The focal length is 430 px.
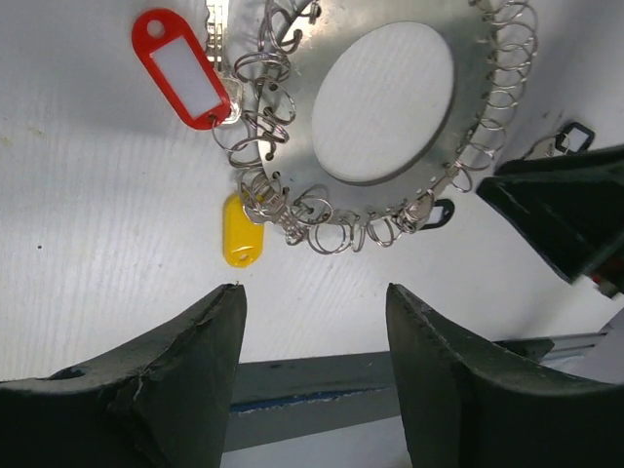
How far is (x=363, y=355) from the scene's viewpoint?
336 millimetres

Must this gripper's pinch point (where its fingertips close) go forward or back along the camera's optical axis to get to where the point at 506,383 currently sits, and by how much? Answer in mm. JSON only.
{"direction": "back", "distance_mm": 89}

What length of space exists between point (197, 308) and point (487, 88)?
18.5 centimetres

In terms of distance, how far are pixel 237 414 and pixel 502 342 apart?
0.287 metres

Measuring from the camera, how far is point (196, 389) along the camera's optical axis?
3.62 inches

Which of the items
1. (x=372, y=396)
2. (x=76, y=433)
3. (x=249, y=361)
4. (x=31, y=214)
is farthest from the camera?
(x=372, y=396)

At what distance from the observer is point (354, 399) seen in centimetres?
37.8

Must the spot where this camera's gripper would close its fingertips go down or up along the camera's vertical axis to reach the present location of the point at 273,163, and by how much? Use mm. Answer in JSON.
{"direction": "up", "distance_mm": 52}

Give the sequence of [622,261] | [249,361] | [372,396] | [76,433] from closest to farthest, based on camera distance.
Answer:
[76,433] → [622,261] → [249,361] → [372,396]

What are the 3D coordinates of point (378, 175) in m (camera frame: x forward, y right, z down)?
(0.223, 0.035, -0.030)

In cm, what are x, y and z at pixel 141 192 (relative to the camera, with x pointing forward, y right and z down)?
(17.5, -7.0, -1.7)

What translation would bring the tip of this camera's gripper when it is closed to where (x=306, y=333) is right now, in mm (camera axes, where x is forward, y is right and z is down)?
(135, -4, 47)

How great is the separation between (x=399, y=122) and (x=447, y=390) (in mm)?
154

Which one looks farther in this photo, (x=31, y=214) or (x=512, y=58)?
(x=512, y=58)

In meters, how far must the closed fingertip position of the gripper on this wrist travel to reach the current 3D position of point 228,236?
0.072

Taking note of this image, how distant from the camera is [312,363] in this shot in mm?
315

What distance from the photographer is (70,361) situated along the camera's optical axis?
21.6 centimetres

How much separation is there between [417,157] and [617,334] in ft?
2.276

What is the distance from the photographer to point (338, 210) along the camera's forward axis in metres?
0.225

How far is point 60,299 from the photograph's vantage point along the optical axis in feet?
0.625

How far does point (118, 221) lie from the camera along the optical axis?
17.8cm

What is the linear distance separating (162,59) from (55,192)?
65 millimetres

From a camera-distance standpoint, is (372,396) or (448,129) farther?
(372,396)

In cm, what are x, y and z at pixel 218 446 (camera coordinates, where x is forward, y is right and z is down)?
(11.3, -2.5, 5.7)

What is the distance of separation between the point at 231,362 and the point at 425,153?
6.05 inches

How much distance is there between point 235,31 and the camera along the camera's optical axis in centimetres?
15.2
